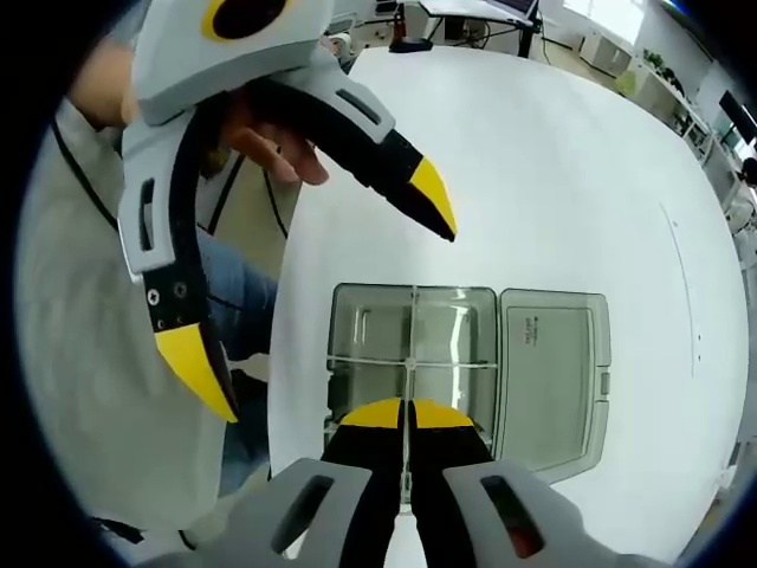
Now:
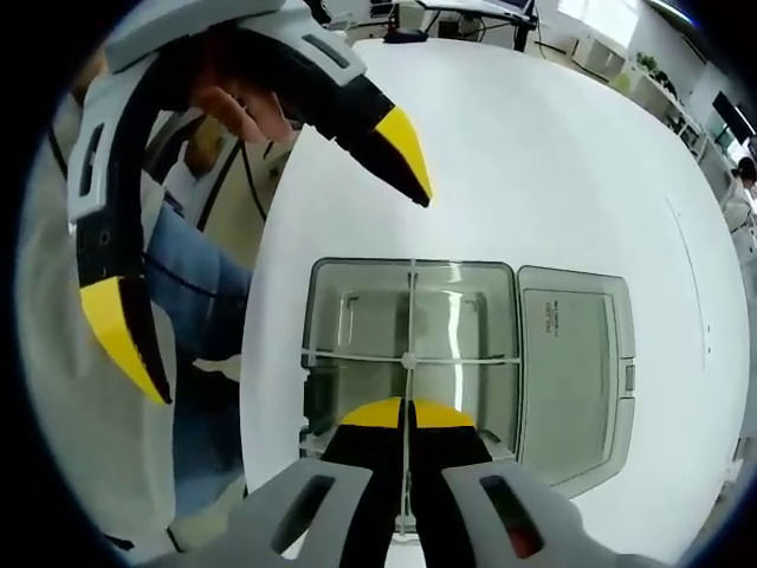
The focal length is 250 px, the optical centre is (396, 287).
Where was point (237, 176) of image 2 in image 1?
[248, 173]
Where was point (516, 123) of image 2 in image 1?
[515, 140]
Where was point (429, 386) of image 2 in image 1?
[428, 385]
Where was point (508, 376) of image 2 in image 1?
[489, 379]
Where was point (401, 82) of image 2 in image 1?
[407, 97]
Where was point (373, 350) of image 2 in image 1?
[382, 355]
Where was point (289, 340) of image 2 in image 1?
[314, 348]
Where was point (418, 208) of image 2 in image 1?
[421, 232]
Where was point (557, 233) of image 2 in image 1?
[546, 252]
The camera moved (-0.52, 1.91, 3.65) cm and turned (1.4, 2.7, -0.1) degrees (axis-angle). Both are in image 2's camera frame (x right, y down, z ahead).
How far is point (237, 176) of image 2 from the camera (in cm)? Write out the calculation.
Same point in image 1: (248, 173)
Lens distortion: too large to triangulate
Estimated depth ≈ 123.2 cm
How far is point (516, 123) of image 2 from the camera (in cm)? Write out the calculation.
Same point in image 1: (515, 140)
Lens distortion: too large to triangulate
Estimated depth ≈ 24.2 cm
